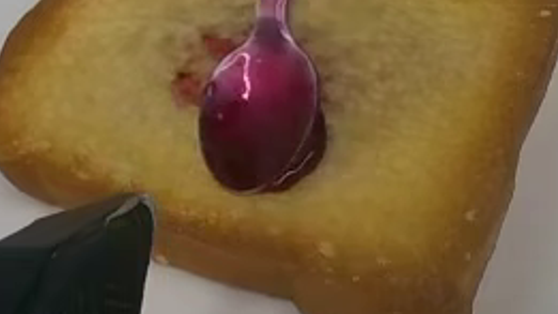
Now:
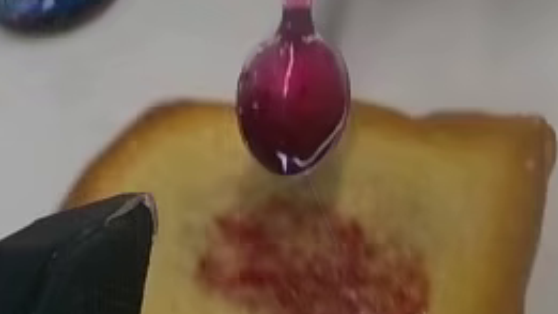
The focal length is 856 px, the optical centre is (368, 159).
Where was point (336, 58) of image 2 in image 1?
moved
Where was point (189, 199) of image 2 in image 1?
[176, 11]
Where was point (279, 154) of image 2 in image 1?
moved
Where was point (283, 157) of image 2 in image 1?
moved
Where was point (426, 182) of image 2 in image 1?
[430, 19]
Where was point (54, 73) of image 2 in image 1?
out of view
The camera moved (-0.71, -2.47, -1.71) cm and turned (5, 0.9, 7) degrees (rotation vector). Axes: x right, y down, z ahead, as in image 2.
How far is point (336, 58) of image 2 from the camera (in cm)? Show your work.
In image 1: it moved, so can't triangulate
Depth by eye ≈ 24.0 cm
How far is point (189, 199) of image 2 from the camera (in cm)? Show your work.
In image 1: (176, 11)
Lens distortion: small
Corrected for the turn = (176, 11) rotated by (-5, -0.9, -7) degrees = (152, 111)
Shift in y = 111 − 199 = -88 px
Pixels from centre = 111 − 159 = -48 px
Depth = (focal length × move down − pixels from centre × move ahead) / shift = (856 × (-2.47) − (-48) × (-1.71)) / (-88) = (-2114.32 − 82.08) / (-88) = -2196.4 / (-88) = 25.0 cm
